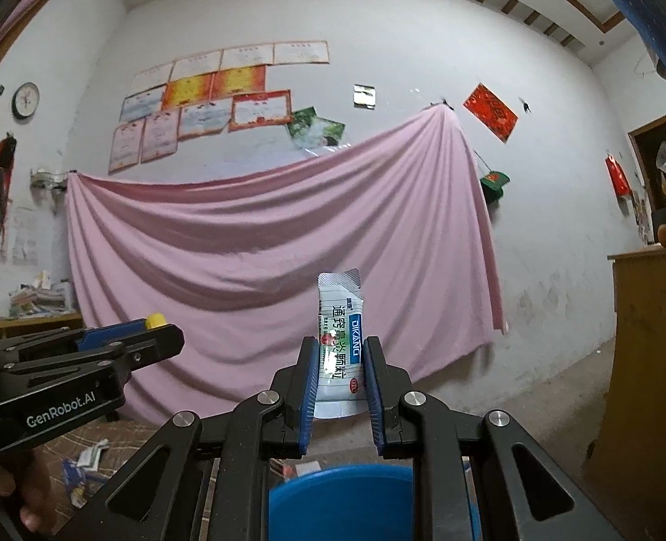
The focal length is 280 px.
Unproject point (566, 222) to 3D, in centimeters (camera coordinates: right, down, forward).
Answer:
(141.3, -29.2, 122.9)

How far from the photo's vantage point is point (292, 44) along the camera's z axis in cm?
111.2

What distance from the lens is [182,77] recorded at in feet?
3.38

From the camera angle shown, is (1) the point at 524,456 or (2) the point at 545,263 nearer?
(1) the point at 524,456

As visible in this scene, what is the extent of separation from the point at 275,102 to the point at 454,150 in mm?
831

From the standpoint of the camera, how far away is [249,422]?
0.07 m

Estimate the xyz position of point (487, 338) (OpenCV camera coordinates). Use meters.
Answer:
(0.636, 0.280, 0.996)

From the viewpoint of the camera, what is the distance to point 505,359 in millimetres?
1120

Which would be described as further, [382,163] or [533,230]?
[533,230]

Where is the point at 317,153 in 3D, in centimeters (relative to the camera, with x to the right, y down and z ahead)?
(-6.4, -48.1, 107.8)

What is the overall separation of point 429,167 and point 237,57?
1.12 meters

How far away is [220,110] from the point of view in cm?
104.3

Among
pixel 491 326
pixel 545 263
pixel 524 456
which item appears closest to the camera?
pixel 524 456

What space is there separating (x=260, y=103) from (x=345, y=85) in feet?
1.36

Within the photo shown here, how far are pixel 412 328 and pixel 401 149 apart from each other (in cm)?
73.5

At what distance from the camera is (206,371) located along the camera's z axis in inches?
34.35

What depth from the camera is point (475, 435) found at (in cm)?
6.2

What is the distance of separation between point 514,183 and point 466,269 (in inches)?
25.01

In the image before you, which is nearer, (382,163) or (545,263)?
(382,163)

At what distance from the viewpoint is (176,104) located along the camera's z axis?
1018 millimetres

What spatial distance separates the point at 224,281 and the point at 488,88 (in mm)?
1782

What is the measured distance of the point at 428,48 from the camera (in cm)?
120.8

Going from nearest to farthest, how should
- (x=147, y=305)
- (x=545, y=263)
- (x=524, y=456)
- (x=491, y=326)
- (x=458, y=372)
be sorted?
(x=524, y=456)
(x=147, y=305)
(x=491, y=326)
(x=458, y=372)
(x=545, y=263)
